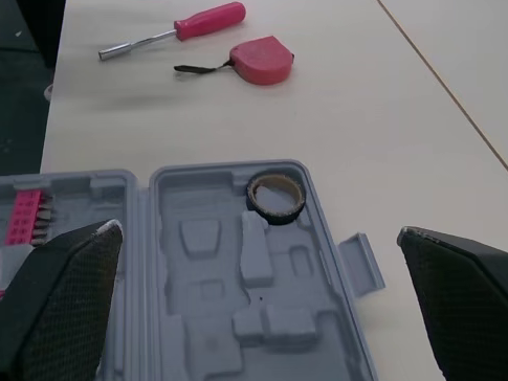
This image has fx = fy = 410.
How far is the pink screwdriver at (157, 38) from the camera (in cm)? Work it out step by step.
Real span ≈ 17.0 cm
Endpoints: (99, 58), (244, 9)
Span in the image = √((244 - 99)² + (58 - 9)²) = 153 px
Depth = focal length × real span / span in the image = 410 × 17.0 / 153 = 45.6 cm
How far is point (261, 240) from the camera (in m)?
0.280
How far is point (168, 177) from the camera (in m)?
0.302
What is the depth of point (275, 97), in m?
0.407
